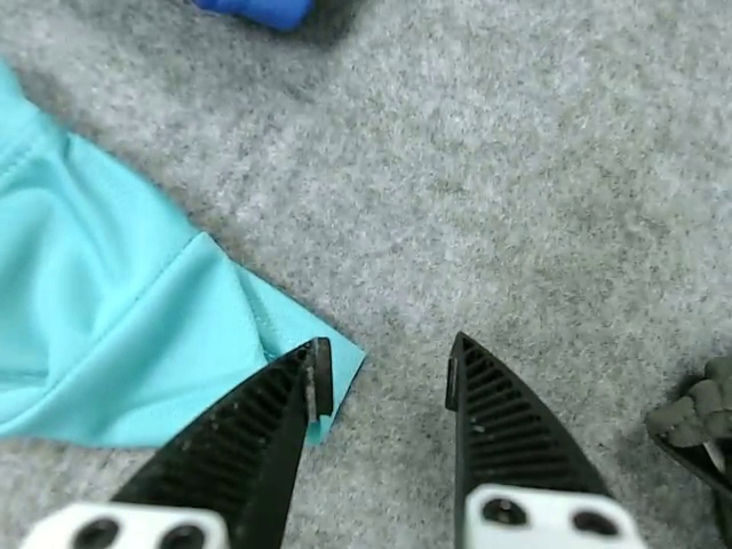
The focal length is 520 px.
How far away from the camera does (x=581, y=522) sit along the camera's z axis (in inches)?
2.89

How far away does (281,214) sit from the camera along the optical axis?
0.156 m

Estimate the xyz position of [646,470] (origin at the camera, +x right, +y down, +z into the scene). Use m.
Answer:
(0.095, 0.065, 0.168)

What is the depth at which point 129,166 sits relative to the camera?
0.496 feet

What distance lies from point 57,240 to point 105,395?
0.042 m

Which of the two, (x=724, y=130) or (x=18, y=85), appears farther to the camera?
(x=724, y=130)

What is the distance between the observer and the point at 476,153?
16.4 centimetres

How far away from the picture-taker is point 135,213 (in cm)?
13.6

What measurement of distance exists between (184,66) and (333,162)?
0.169 ft

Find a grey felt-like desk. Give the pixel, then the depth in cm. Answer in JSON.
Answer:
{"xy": [515, 172], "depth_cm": 16.5}

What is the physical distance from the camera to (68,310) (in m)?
0.131

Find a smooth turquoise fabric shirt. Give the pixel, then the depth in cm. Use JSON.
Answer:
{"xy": [104, 308], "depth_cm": 13.1}

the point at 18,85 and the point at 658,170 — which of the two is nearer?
the point at 18,85

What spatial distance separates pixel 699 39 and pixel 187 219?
0.179 metres

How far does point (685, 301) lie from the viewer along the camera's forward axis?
170 mm

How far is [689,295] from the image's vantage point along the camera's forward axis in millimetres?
171

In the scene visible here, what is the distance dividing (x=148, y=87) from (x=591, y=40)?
14.2cm

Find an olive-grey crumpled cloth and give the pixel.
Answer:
(698, 412)

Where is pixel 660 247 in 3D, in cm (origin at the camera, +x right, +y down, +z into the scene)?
(10.0, -0.7, 17.0)
